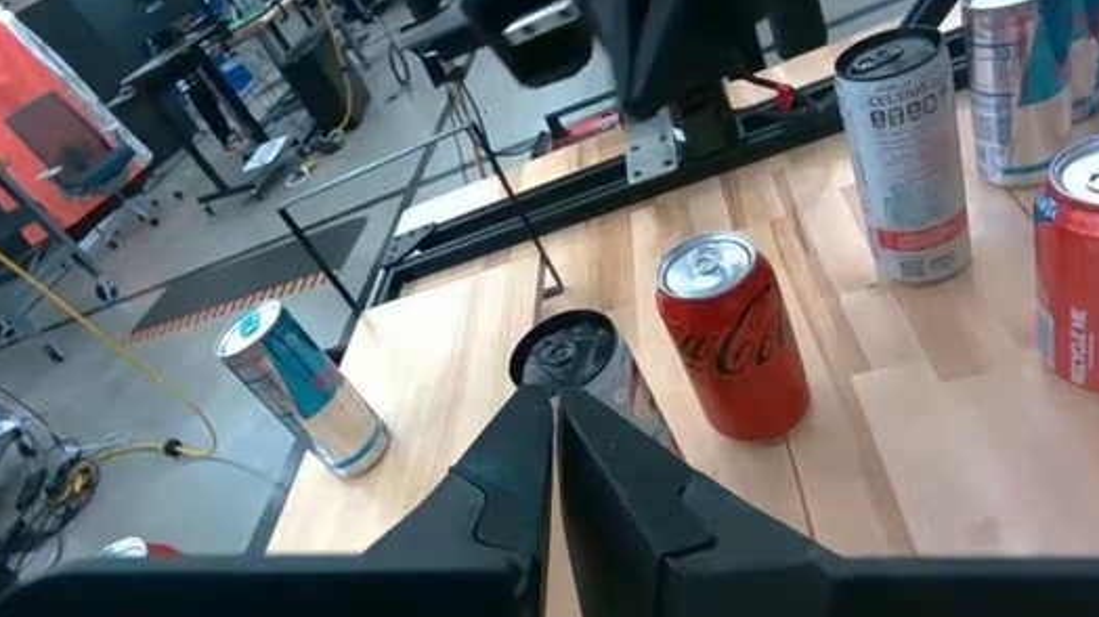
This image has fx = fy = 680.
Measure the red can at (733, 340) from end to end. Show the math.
Physical size: about 12.8 cm
Edge pixels: (698, 235), (765, 436)
Size in pixels = sqrt((765 - 698)^2 + (436 - 235)^2) = 212 px
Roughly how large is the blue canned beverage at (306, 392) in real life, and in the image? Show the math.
Physical size: about 14.0 cm
Edge pixels: (240, 319), (372, 465)
Size in pixels = sqrt((372 - 240)^2 + (465 - 319)^2) = 197 px
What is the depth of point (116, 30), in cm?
380.3
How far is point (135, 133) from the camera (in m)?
5.057
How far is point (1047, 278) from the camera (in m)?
0.326
